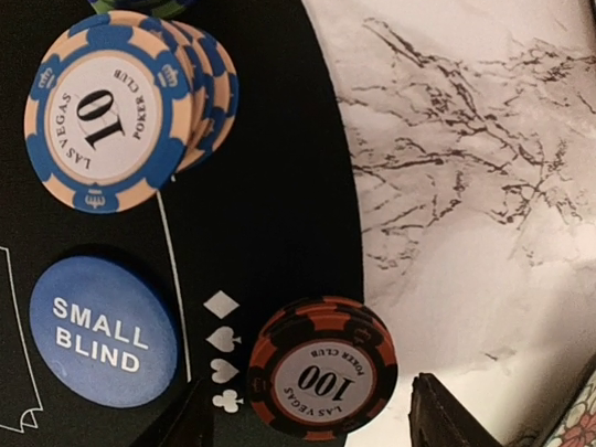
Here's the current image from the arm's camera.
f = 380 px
From the viewpoint, pixel (406, 281) is farther than pixel (92, 56) by approximately 4.1 centimetres.
From the viewpoint of this photo, pixel (310, 201) is 9.9 centimetres away.
The depth at pixel (113, 85) is 6.8 centimetres.
The distance from the camera to pixel (440, 205) is 10.4 centimetres.
The range from the camera to pixel (3, 86) is 8.5 centimetres.
